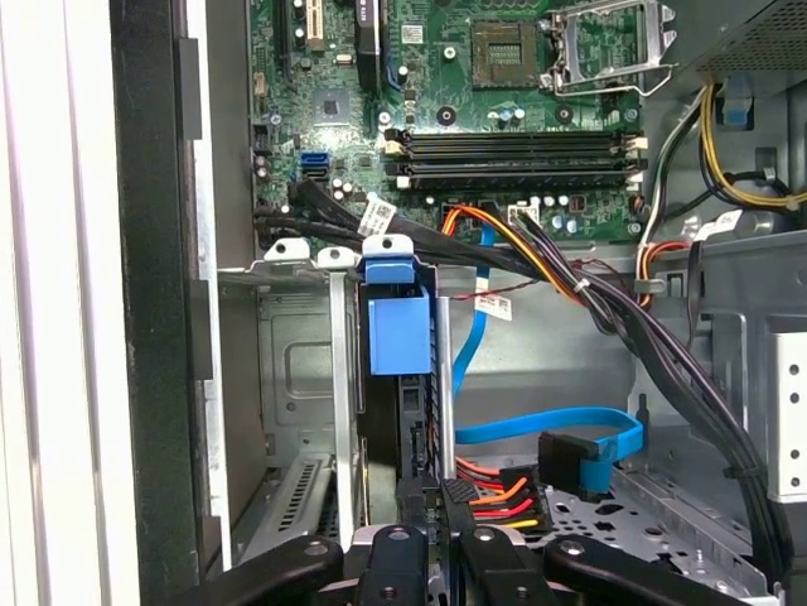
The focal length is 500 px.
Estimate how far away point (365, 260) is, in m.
0.171
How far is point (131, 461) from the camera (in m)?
0.153
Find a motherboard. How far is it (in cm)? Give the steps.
Position in the image: (416, 104)
Edge pixels: (252, 121), (639, 121)
Size in the image = 639 - 252 = 387 px
Physical size ≈ 24.5 cm
Distance from the camera = focal length × physical size / size in the image = 500 × 24.5 / 387 = 31.7 cm
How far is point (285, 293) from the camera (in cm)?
32.0
